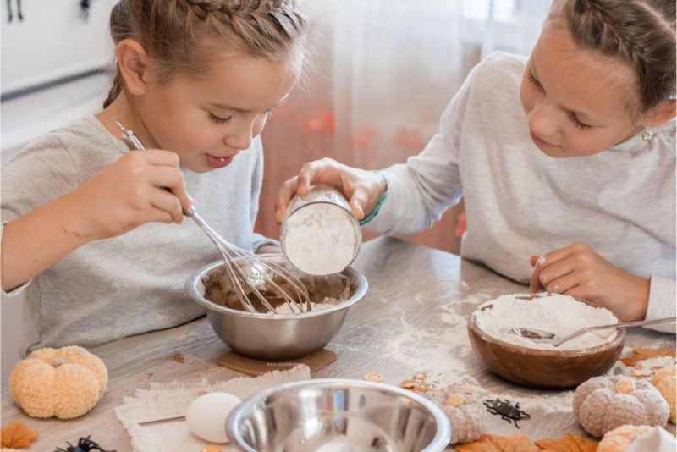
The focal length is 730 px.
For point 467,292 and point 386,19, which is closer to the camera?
point 467,292

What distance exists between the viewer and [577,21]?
1078mm

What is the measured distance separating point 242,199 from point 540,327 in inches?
25.0

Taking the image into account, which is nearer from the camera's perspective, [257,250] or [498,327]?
[498,327]

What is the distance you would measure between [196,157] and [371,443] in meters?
0.55

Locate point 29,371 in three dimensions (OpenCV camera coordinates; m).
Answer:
(-0.37, 0.17, 0.87)

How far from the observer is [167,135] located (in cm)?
111

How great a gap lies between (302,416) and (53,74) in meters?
1.82

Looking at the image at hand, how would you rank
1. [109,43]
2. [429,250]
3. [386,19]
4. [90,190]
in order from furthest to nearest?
[386,19] > [429,250] > [109,43] > [90,190]

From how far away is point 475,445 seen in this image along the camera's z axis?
83 centimetres

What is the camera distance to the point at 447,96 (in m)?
2.19

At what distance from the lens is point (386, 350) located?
1077 millimetres

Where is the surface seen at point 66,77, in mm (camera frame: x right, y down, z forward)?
(-863, -471, 2307)

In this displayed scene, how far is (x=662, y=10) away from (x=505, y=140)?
45 centimetres

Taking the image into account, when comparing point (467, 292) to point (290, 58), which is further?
point (467, 292)

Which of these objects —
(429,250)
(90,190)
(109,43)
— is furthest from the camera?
(429,250)

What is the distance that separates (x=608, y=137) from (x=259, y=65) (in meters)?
0.56

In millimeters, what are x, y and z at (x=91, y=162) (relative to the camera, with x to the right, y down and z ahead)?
(-386, -99, 1138)

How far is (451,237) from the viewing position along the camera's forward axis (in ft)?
7.50

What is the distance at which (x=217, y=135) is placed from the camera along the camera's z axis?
1.08m

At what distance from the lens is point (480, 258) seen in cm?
145

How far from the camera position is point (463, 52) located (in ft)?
7.09

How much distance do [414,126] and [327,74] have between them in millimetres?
417
